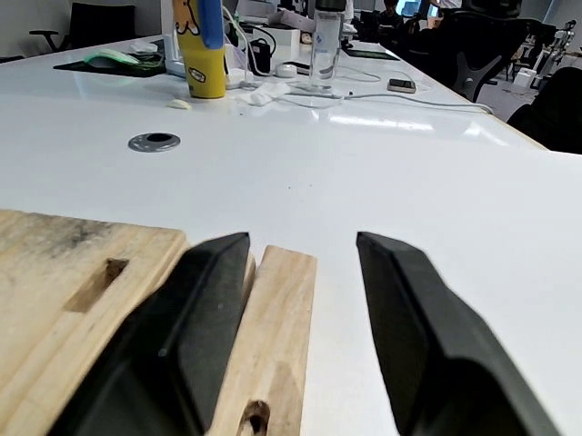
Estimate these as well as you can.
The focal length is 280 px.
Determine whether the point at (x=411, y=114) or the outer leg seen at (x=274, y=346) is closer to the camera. The outer leg seen at (x=274, y=346).
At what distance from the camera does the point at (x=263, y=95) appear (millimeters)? 549 mm.
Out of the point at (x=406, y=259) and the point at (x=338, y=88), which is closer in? The point at (x=406, y=259).
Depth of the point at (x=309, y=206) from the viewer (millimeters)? 261 mm.
